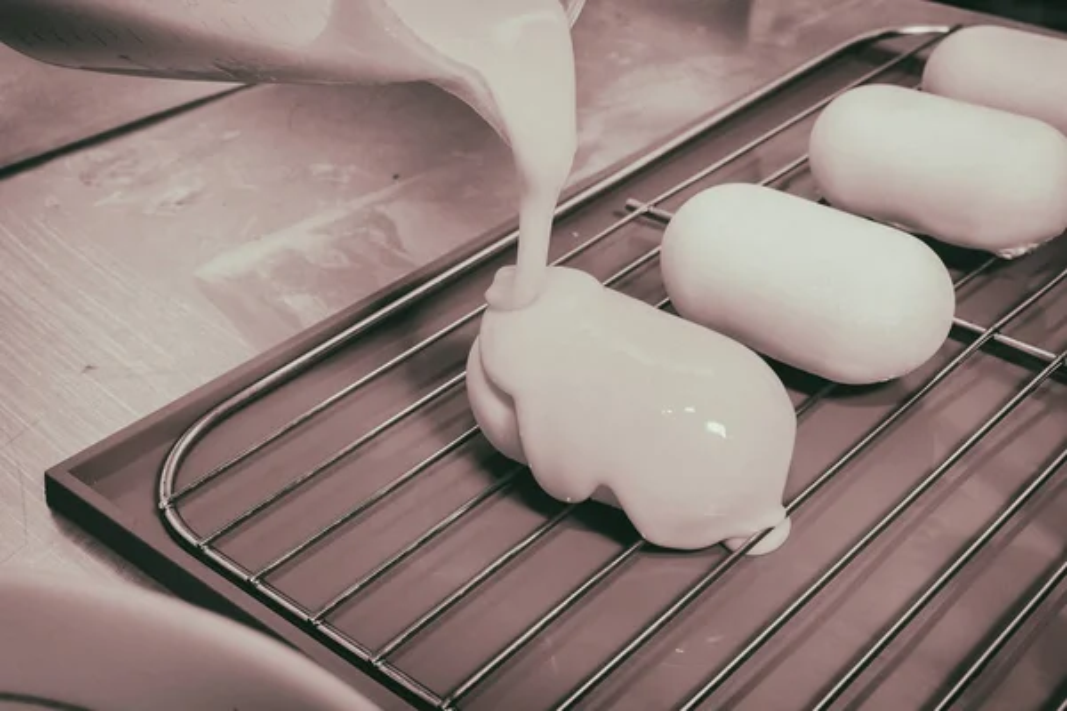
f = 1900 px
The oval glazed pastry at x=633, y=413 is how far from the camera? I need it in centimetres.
57.5 centimetres
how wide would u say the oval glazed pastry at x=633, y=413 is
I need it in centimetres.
6.2 centimetres
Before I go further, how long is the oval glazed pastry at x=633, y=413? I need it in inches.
4.3 inches
